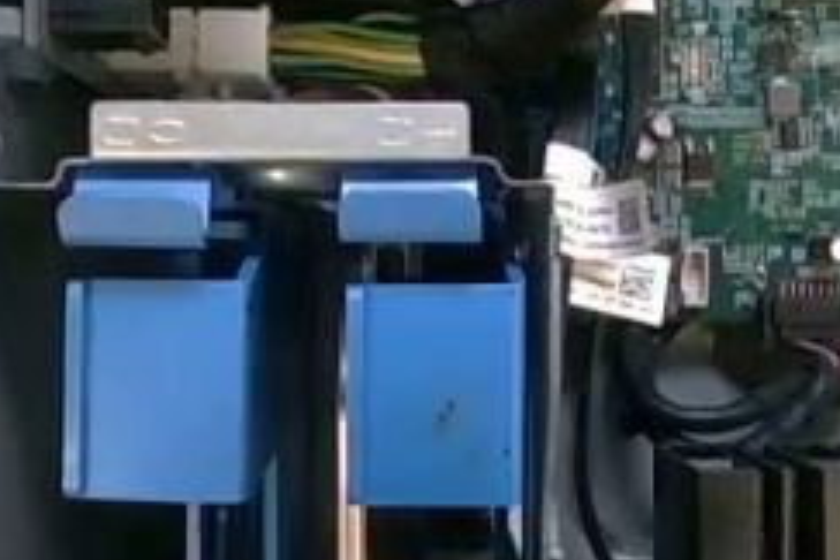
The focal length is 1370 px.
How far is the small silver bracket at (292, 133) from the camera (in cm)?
16.0
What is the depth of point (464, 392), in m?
0.159
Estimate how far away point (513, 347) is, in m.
0.159
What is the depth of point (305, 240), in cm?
17.9
